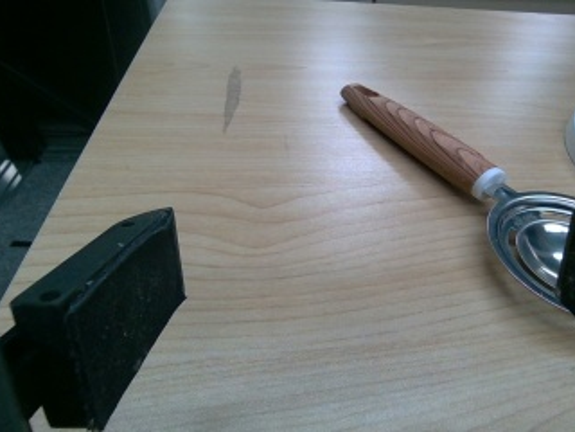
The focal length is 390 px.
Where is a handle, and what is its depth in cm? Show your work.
Pixel: (433, 146)
Edges: (410, 153), (432, 123)
Size in the image = √((432 - 410)² + (153 - 123)²) = 37 px
True size ≈ 2.0 cm
Depth = focal length · true size / size in the image = 390 · 2.0 / 37 = 21.1 cm
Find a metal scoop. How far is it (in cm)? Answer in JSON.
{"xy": [529, 218], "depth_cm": 17.2}
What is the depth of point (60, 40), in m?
1.006
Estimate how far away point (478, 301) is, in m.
0.151
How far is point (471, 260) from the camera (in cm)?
16.6
